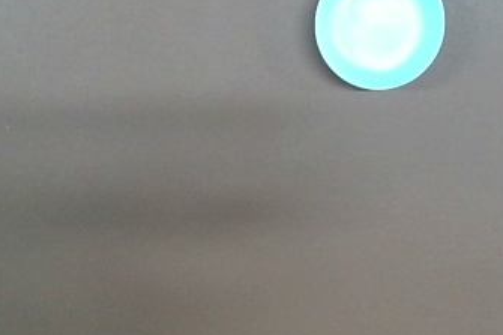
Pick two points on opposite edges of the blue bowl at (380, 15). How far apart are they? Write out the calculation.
Physical size ≈ 12.0 cm
Edges: (316, 24), (443, 24)
Size in the image = 443 - 316 = 127 px
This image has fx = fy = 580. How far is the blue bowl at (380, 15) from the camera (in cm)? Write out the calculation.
Depth = focal length * physical size / size in the image = 580 * 12.0 / 127 = 54.8 cm
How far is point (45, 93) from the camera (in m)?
0.602
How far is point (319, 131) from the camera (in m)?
0.602
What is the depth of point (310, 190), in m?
0.616
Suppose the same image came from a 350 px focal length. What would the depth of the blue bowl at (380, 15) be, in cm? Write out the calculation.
Depth = focal length * physical size / size in the image = 350 * 12.0 / 127 = 33.1 cm
